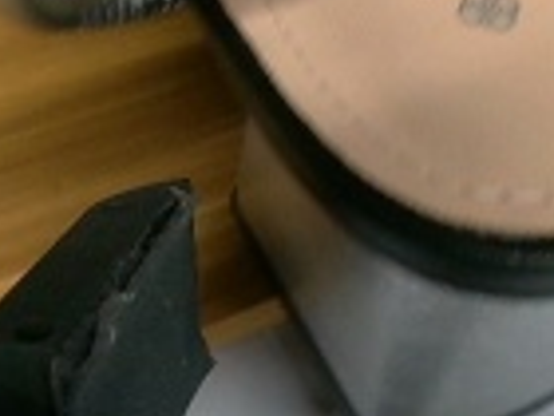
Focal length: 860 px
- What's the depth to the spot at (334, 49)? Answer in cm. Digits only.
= 9.9
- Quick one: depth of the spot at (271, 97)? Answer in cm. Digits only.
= 9.7
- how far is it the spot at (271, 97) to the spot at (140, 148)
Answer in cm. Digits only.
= 5.9
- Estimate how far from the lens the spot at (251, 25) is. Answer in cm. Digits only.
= 10.3
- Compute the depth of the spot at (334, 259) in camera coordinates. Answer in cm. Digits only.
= 10.7
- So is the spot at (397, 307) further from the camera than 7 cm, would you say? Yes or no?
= yes
